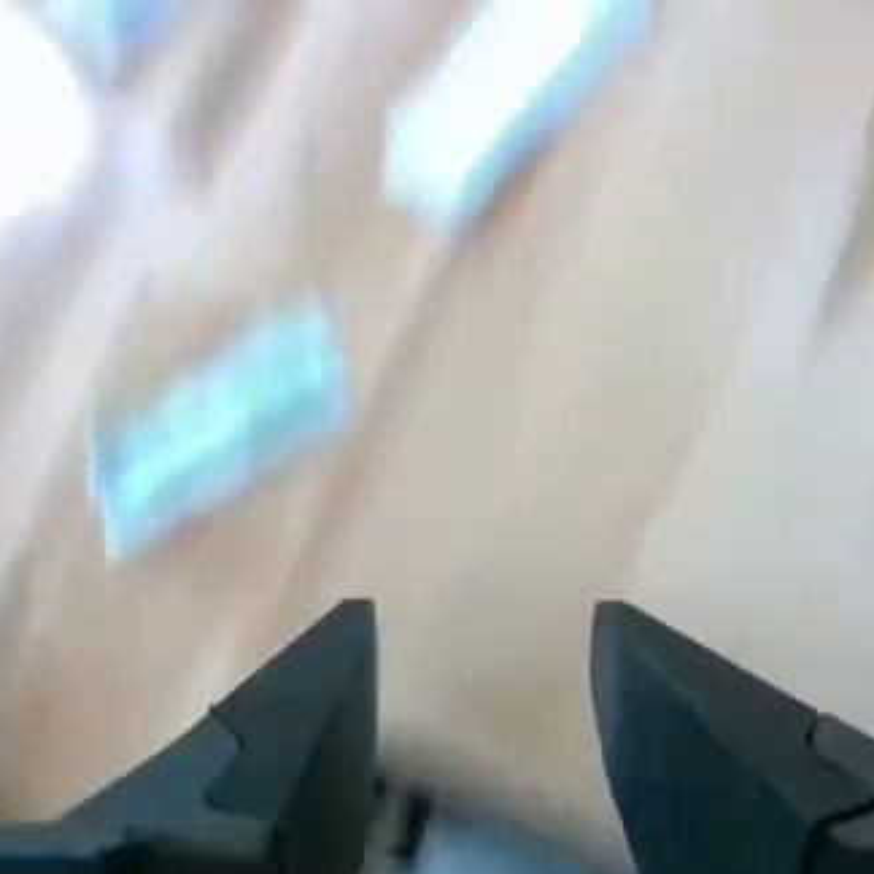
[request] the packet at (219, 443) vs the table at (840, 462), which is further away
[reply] packet
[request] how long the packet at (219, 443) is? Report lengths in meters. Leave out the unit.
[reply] 0.091
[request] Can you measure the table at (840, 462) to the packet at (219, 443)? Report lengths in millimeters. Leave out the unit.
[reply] 173
